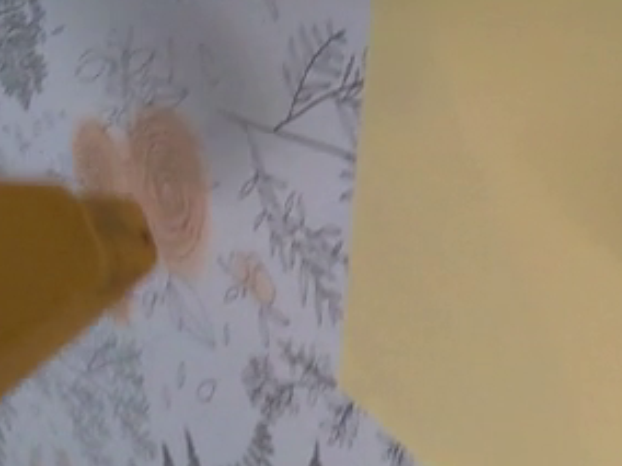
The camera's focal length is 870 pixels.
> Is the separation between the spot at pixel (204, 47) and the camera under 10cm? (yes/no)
no
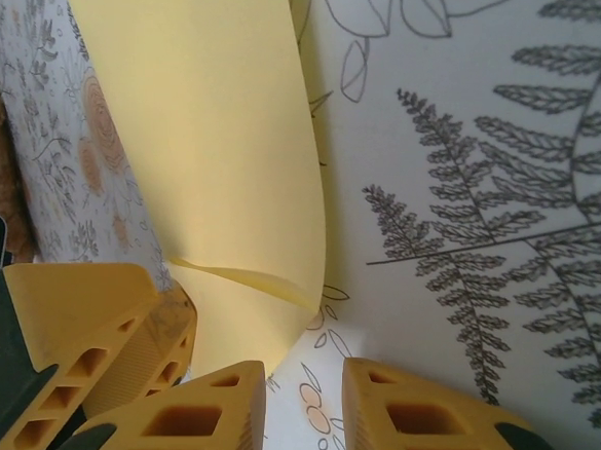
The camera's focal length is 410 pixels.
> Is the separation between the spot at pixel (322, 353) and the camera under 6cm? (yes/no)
no
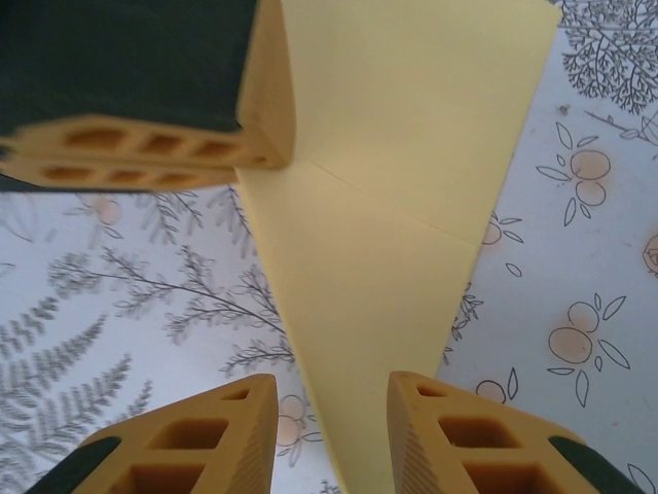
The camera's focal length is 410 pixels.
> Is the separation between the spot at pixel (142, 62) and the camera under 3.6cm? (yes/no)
no
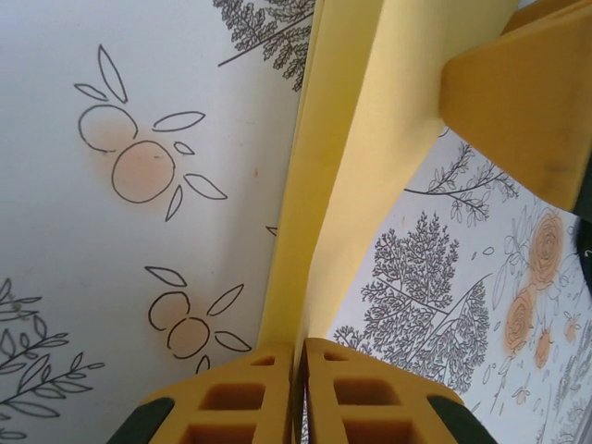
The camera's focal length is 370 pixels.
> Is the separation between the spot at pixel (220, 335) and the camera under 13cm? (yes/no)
yes
